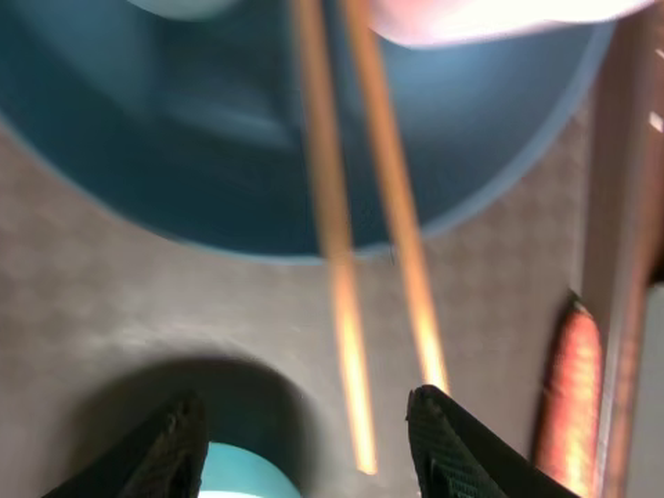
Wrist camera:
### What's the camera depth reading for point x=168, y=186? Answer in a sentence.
I'd say 137mm.

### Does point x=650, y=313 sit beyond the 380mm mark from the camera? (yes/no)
no

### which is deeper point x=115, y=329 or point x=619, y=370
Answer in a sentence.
Point x=619, y=370 is further.

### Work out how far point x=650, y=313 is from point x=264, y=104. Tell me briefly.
About 222mm apart.

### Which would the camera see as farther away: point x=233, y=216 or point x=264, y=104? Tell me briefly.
Farther: point x=264, y=104

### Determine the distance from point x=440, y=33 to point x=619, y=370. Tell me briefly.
Roughly 209mm in a straight line.

